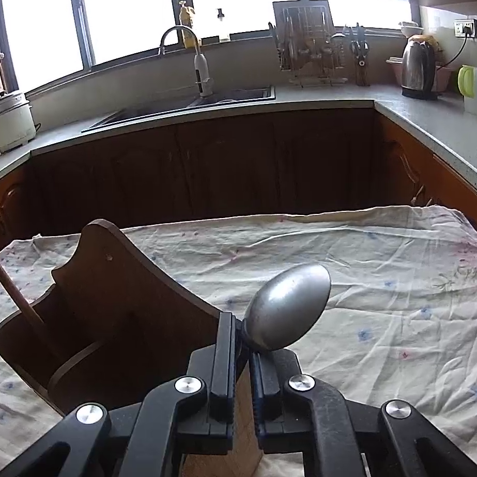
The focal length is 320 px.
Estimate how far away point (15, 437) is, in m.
0.203
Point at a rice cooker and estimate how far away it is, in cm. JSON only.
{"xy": [10, 123], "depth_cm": 127.7}
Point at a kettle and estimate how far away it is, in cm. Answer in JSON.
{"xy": [418, 56], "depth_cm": 94.3}
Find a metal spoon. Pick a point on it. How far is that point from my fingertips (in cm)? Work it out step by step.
Where the fingertips would meet: at (236, 325), depth ≈ 12.9 cm
Metal spoon: at (286, 308), depth ≈ 9.4 cm
Ahead = object depth − fingertip depth = 9.4 − 12.9 = -3.5 cm
Right of the fingertips ≈ 1.5 cm
Down from the fingertips ≈ -1.5 cm
Total distance = √(ahead² + right² + down²) = √((-3.5)² + 1.5² + (-1.5)²) = 4.1 cm
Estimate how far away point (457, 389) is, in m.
0.192
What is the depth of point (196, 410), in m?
0.072
